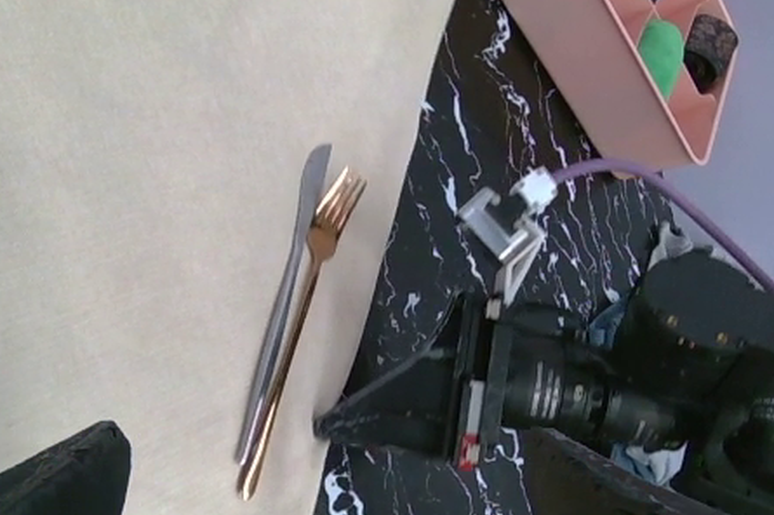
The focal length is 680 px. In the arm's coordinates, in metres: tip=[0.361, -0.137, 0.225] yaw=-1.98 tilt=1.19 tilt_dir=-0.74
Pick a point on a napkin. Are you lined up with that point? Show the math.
Napkin: pixel (44, 147)
Spot straight below the gripper: (41, 463)
Error right in the image ≈ -0.015 m
Error up in the image ≈ 0.151 m
Image right, in the arm's axes = (cos(yaw), sin(yaw)) = (cos(-1.98), sin(-1.98)) = (-0.398, -0.917)
Image up, in the arm's axes = (-sin(yaw), cos(yaw)) = (0.917, -0.398)
Move = error right * image right + error up * image up = -0.015 * (-0.398, -0.917) + 0.151 * (0.917, -0.398) = (0.144, -0.046) m
Goal = tip + move = (0.361, -0.137) + (0.144, -0.046) = (0.505, -0.183) m
Distance to move = sqrt(0.144^2 + (-0.046)^2) = 0.151 m
Lined up (within 0.02 m)? 0.151 >= 0.02, so no
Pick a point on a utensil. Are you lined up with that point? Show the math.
Utensil: pixel (345, 193)
Spot straight below the gripper: (41, 463)
Error right in the image ≈ 0.173 m
Error up in the image ≈ 0.182 m
Image right, in the arm's axes = (cos(yaw), sin(yaw)) = (cos(-1.98), sin(-1.98)) = (-0.398, -0.917)
Image up, in the arm's axes = (-sin(yaw), cos(yaw)) = (0.917, -0.398)
Move = error right * image right + error up * image up = 0.173 * (-0.398, -0.917) + 0.182 * (0.917, -0.398) = (0.098, -0.231) m
Goal = tip + move = (0.361, -0.137) + (0.098, -0.231) = (0.459, -0.368) m
Distance to move = sqrt(0.098^2 + (-0.231)^2) = 0.251 m
Lined up (within 0.02 m)? 0.251 >= 0.02, so no
